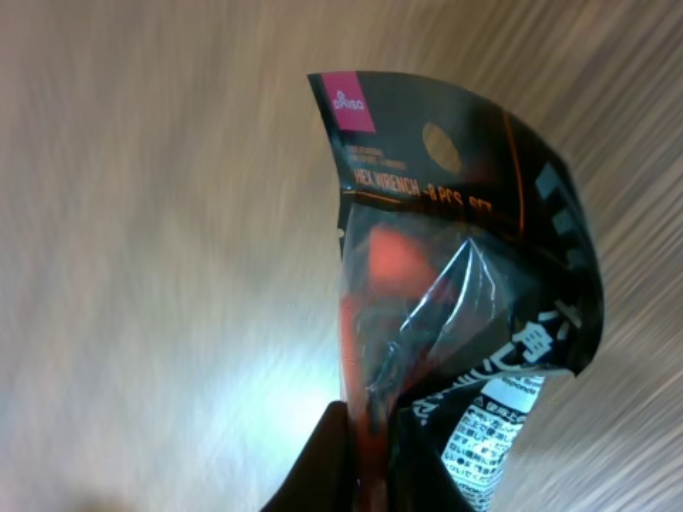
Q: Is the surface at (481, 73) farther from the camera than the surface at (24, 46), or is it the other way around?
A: surface at (24, 46)
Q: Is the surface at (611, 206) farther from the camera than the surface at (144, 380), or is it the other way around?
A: surface at (144, 380)
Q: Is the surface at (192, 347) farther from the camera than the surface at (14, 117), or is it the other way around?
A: surface at (14, 117)
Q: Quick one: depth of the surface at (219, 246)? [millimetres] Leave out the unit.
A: 178
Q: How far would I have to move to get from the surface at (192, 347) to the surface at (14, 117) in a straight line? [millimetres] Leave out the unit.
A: 146
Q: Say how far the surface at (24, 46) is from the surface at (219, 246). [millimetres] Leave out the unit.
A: 141
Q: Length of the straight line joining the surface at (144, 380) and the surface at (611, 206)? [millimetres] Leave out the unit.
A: 196
